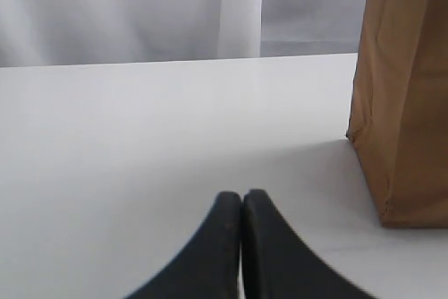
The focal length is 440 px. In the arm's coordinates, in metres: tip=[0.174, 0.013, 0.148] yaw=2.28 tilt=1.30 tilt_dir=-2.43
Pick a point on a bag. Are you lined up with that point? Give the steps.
Bag: at (441, 80)
Going straight down, the gripper lands: below the picture
Gap right in the picture ≈ 0.131 m
Gap up in the picture ≈ 0.172 m
Picture right, in the arm's axes = (cos(yaw), sin(yaw)) = (cos(2.28), sin(2.28)) = (-0.651, 0.759)
Picture up, in the arm's axes = (-sin(yaw), cos(yaw)) = (-0.759, -0.651)
Move = gap right × picture right + gap up × picture up = 0.131 × (-0.651, 0.759) + 0.172 × (-0.759, -0.651) = (-0.216, -0.013) m
Goal = tip + move = (0.174, 0.013) + (-0.216, -0.013) = (-0.042, 0.000) m
Length of the move = √((-0.216)² + (-0.013)²) = 0.216 m
Lined up (within 0.02 m)? 0.216 ≥ 0.02, so no
